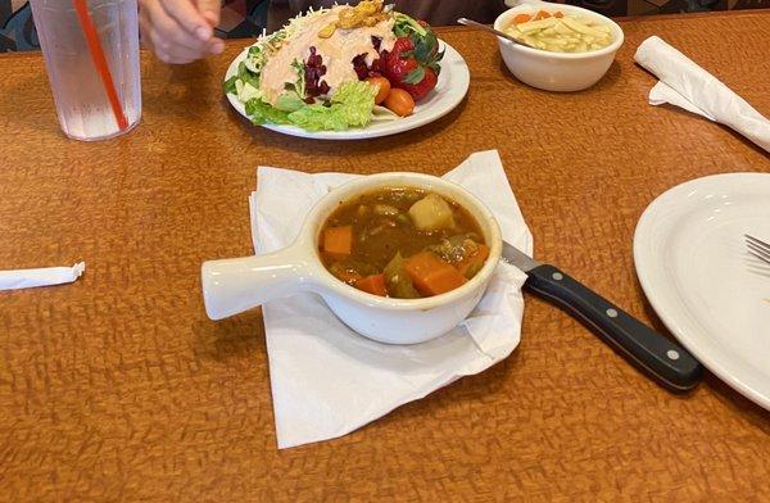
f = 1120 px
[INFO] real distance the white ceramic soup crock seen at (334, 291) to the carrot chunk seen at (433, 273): 62 mm
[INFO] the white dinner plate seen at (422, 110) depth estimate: 933 mm
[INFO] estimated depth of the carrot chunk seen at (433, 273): 685 mm
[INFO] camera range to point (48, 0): 837 mm
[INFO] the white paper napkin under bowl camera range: 683 mm
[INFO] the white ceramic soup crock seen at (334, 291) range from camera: 672 mm
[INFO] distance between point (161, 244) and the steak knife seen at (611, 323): 313 mm
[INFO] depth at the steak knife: 699 mm
